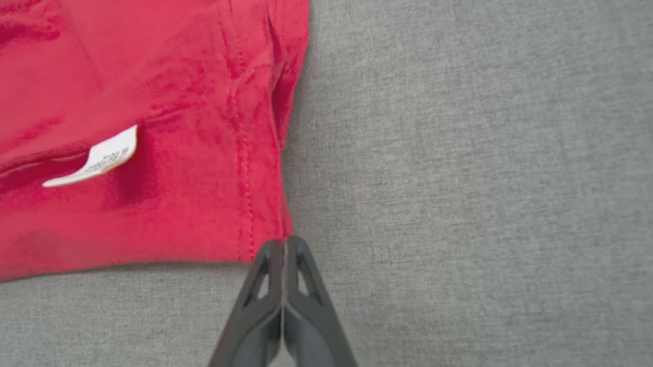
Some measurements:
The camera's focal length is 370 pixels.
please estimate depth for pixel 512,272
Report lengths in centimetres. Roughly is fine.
13 centimeters
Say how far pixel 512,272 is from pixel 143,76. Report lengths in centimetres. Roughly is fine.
17 centimeters
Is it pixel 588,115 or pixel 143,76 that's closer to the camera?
pixel 588,115
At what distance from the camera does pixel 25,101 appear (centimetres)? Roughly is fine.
21 centimeters
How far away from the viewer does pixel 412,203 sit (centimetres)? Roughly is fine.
14 centimeters
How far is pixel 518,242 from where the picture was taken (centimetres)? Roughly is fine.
13 centimeters
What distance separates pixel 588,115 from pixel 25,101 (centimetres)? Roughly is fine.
29 centimeters
